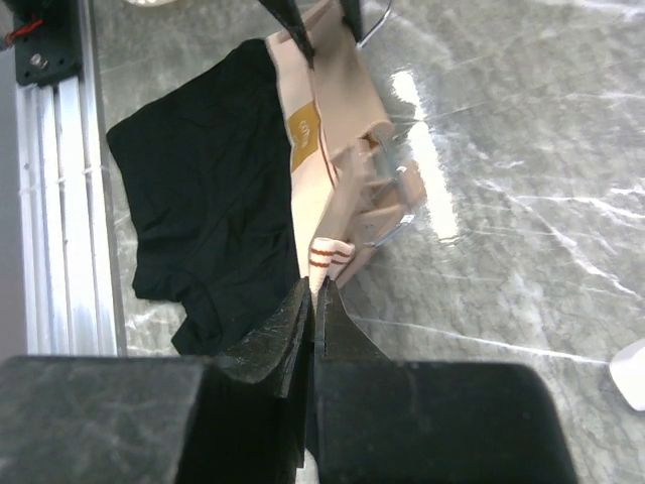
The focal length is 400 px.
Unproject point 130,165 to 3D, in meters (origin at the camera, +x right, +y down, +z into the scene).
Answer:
(-0.177, -0.066, 0.351)

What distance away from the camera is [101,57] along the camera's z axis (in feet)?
1.266

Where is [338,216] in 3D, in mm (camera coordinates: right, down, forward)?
(3, -8, 137)

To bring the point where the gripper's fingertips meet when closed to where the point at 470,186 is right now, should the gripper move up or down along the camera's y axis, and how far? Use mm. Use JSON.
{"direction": "up", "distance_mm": 58}

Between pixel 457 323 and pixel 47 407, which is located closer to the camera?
pixel 47 407

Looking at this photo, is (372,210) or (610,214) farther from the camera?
(610,214)

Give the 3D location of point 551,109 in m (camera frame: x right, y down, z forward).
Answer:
(0.161, -0.095, 0.286)

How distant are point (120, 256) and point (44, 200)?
104 mm

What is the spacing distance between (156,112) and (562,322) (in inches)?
14.39

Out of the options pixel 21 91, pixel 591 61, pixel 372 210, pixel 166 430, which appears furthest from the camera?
pixel 21 91

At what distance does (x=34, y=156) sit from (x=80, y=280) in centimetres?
13.7

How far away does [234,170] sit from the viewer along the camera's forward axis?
0.324m

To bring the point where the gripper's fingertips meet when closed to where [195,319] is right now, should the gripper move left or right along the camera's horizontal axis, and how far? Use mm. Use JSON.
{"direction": "left", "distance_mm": 100}

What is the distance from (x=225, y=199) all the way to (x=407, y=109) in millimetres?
161

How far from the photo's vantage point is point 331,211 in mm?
140

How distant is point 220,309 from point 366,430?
29.2 cm

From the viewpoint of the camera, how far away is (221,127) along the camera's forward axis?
33.5cm

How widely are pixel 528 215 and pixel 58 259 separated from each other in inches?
15.53

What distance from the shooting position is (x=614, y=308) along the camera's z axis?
25.7 cm

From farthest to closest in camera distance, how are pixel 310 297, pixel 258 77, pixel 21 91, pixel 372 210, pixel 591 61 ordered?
pixel 21 91 → pixel 258 77 → pixel 591 61 → pixel 372 210 → pixel 310 297

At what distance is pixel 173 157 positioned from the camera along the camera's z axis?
1.117 ft

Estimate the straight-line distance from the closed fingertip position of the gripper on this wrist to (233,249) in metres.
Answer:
0.179

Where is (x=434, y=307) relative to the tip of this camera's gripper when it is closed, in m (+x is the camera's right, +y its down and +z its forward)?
(0.080, 0.029, 0.132)

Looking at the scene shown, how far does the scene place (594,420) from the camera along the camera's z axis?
0.249 metres

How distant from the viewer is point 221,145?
0.331 m

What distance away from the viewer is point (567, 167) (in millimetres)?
277

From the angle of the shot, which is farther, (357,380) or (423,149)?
(423,149)
